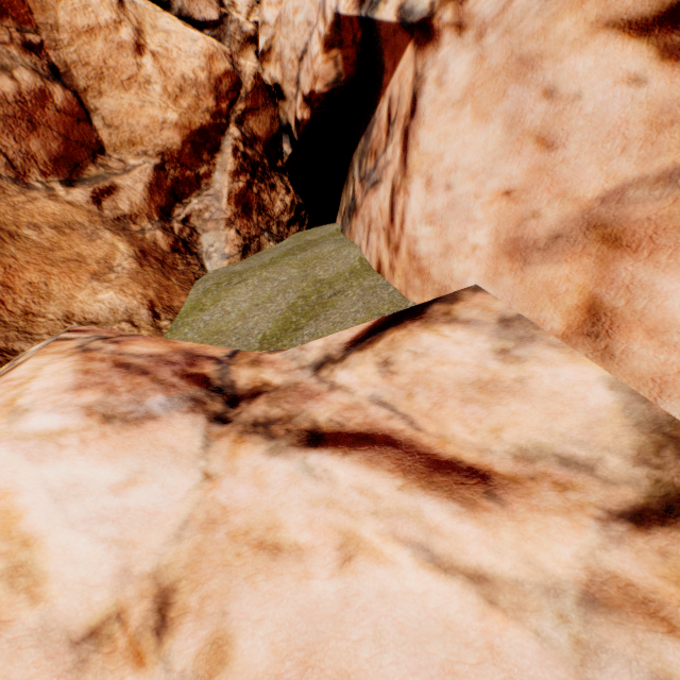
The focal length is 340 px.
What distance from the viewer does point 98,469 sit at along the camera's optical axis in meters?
2.81

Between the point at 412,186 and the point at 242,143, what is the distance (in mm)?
6588

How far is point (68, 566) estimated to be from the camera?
2.28m

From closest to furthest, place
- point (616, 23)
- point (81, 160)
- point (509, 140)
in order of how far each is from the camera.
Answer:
point (616, 23) < point (509, 140) < point (81, 160)

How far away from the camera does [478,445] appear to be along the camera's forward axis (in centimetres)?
287

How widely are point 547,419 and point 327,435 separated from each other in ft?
6.27

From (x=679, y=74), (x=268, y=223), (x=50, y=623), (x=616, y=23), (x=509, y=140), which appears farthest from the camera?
(x=268, y=223)

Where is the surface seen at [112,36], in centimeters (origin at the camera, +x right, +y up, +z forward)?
(-474, 632, 708)

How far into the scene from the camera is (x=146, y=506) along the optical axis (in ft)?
8.88

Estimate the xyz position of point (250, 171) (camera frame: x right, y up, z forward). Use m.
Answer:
(-2.71, 5.08, 10.27)

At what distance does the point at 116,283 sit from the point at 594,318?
805 cm

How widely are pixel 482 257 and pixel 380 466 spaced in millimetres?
2936

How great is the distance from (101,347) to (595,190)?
6.00 metres

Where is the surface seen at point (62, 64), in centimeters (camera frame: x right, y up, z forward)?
(-571, 566, 698)

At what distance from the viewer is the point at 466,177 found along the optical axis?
4.50m

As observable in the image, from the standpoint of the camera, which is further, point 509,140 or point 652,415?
point 509,140

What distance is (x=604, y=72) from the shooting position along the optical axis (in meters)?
3.03

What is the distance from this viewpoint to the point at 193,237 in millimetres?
9891

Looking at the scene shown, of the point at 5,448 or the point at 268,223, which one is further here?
the point at 268,223

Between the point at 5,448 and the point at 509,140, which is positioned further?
the point at 509,140

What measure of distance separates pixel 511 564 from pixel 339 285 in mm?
5921

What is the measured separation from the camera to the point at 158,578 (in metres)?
2.27

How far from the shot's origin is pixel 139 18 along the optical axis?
743cm
